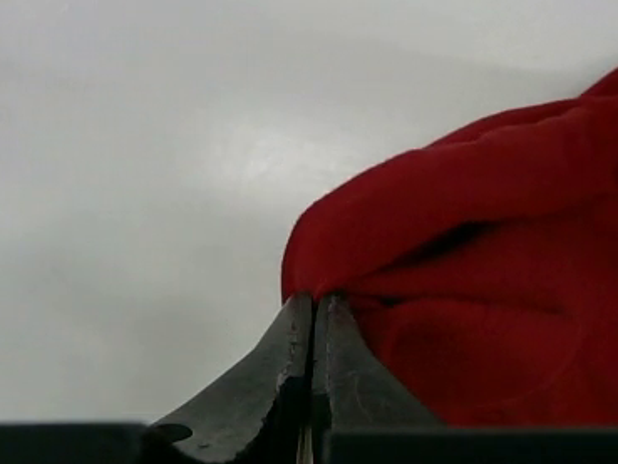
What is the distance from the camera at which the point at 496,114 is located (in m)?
0.36

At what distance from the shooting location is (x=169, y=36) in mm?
423

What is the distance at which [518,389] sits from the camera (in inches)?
11.68

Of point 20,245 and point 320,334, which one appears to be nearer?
point 320,334

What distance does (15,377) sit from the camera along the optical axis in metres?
0.45

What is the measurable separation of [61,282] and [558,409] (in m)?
0.31

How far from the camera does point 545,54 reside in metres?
0.36

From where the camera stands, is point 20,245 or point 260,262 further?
point 20,245

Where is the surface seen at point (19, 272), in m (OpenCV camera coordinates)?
(-0.192, 0.027, 0.449)

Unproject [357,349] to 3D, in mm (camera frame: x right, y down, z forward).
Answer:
(8, 19, 106)

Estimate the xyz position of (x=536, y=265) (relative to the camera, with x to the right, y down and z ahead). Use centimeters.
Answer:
(10.4, 1.5, 29.8)

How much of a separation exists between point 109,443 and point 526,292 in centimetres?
28.2

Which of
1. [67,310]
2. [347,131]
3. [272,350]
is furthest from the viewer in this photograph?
[67,310]

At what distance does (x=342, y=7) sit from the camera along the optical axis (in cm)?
39.1

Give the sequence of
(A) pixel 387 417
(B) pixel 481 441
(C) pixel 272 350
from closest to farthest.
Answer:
(B) pixel 481 441 → (A) pixel 387 417 → (C) pixel 272 350

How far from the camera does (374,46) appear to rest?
385 mm

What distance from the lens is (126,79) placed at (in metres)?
0.43

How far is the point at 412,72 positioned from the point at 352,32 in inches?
1.74

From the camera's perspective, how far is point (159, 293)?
16.50 inches

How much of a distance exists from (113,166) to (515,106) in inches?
9.90

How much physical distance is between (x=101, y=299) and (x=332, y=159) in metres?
0.17

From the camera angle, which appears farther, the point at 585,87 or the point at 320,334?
the point at 585,87

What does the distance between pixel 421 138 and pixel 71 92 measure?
0.23 metres
